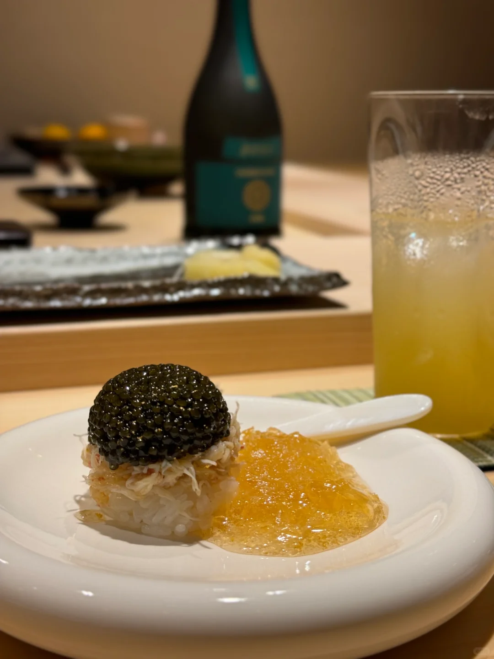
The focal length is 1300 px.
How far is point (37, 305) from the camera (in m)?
0.714
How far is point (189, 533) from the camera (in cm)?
49.0
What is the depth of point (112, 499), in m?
0.493
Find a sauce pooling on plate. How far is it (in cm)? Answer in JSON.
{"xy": [293, 499], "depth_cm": 50.2}
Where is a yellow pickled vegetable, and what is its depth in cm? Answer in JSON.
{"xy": [233, 263], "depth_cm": 78.5}
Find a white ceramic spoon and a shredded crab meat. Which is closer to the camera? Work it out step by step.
White ceramic spoon: pixel (361, 418), depth ≈ 55.0 cm
Shredded crab meat: pixel (169, 480), depth ≈ 48.4 cm
Depths: 48.4 < 55.0
Closer to the camera: shredded crab meat
